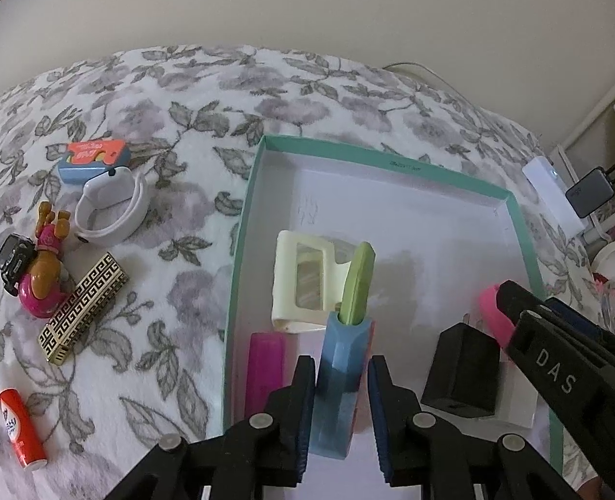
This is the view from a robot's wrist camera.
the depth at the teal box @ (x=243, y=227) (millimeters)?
It's roughly 176 mm from the lens.
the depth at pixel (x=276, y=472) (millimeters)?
It's roughly 59 mm from the lens.
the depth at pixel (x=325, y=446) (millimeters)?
It's roughly 102 mm from the lens.
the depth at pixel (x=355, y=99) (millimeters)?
It's roughly 301 mm from the lens.
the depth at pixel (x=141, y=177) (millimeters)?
It's roughly 185 mm from the lens.
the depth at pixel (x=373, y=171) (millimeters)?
It's roughly 231 mm from the lens.
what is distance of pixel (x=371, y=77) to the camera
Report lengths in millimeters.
Roughly 337 mm.
